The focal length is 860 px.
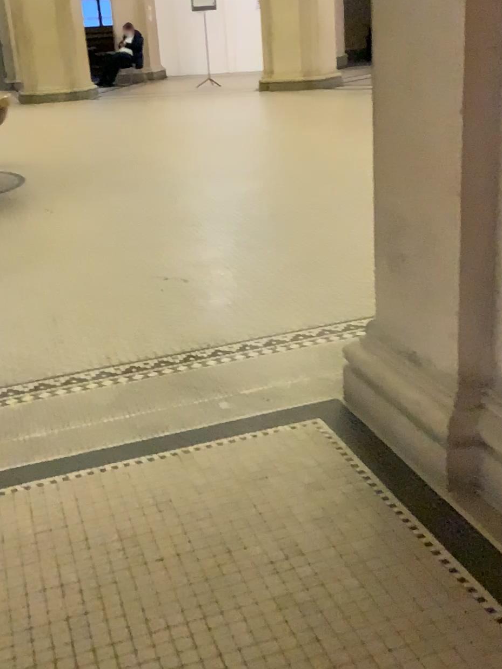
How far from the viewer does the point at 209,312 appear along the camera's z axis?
413cm

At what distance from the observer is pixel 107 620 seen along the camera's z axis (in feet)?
6.81

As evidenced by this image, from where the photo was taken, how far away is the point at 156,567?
226 cm

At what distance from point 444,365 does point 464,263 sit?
339 millimetres

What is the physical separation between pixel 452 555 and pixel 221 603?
61 cm

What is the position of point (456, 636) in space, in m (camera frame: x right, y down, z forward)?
(0.46, 0.68, 1.95)

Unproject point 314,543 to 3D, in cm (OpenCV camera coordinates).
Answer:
(17, 56, 232)

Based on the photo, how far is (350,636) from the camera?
1.97m

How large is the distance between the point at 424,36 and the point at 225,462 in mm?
1417

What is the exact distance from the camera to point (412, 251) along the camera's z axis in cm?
262

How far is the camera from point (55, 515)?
8.30ft

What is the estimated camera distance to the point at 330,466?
271cm

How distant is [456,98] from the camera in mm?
2247

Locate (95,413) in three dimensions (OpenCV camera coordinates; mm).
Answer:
(-574, 293, 3179)

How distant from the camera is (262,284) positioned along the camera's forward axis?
14.6 ft
